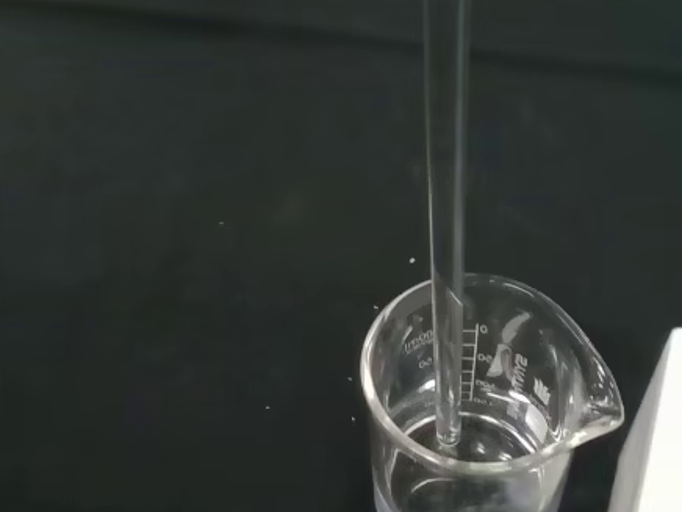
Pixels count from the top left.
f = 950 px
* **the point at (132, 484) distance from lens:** 36 cm
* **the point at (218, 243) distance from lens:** 43 cm
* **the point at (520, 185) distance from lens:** 45 cm
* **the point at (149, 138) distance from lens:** 48 cm
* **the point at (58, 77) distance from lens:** 51 cm
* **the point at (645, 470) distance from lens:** 28 cm
